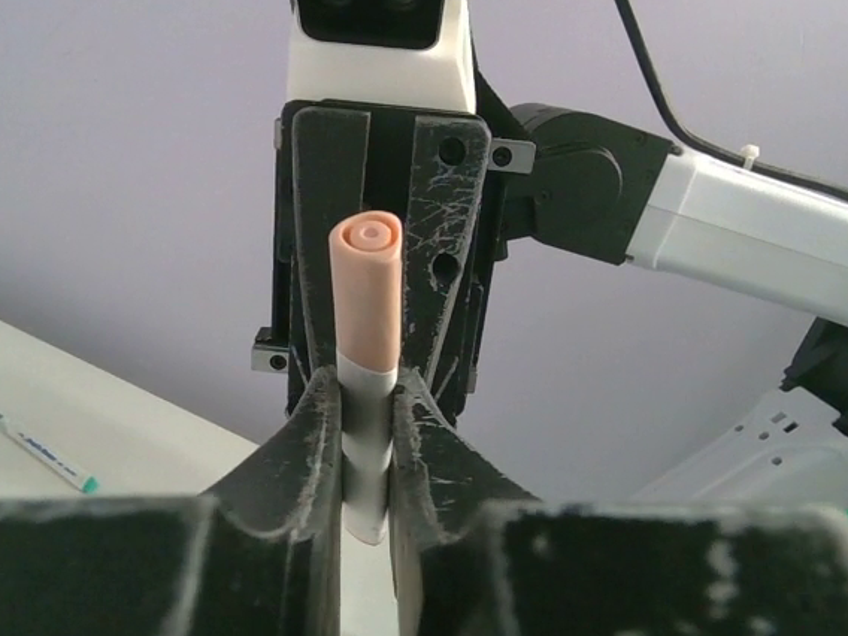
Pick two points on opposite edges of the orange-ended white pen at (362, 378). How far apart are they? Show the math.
Physical size ≈ 1.1 cm
Edges: (339, 379), (395, 377)
Size in pixels = sqrt((395 - 339)^2 + (379 - 377)^2) = 56 px
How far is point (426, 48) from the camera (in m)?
0.184
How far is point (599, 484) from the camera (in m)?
0.722
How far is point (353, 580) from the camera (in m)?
0.558
